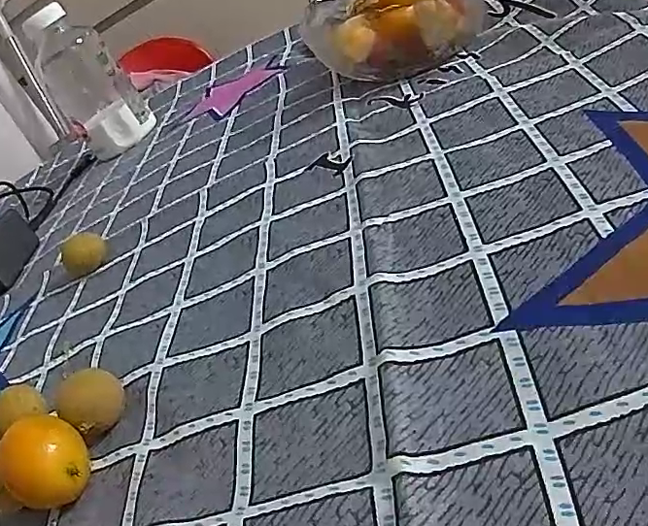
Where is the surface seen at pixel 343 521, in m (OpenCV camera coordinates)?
(0.005, 0.064, 0.138)

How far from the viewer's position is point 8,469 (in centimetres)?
17.9

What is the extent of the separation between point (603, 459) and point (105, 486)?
16.2 cm

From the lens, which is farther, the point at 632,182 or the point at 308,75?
the point at 308,75

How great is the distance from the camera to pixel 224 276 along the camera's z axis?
26.1 centimetres

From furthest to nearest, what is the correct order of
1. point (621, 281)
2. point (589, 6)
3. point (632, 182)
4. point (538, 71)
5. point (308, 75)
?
point (308, 75) > point (589, 6) > point (538, 71) > point (632, 182) > point (621, 281)

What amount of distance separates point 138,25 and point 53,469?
5.171ft

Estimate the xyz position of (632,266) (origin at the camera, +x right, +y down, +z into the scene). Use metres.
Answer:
(0.092, -0.002, 0.164)

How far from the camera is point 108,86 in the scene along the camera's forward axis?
1.691 feet

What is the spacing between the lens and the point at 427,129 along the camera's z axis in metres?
0.290

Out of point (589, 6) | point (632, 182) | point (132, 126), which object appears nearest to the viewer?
point (632, 182)

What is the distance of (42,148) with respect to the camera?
1.620m

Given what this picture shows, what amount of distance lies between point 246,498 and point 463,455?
0.064 metres

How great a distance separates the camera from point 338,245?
24.0 centimetres

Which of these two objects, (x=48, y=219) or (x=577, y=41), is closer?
(x=577, y=41)

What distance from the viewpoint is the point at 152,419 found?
207 millimetres

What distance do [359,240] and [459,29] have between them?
18.7 centimetres

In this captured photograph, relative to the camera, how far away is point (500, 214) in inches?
8.35

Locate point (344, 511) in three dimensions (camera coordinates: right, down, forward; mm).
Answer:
(5, 62, 140)

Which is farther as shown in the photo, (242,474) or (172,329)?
(172,329)

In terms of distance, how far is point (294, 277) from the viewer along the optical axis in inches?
9.25

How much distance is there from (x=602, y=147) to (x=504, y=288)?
8.4 centimetres

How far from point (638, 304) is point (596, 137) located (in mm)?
97
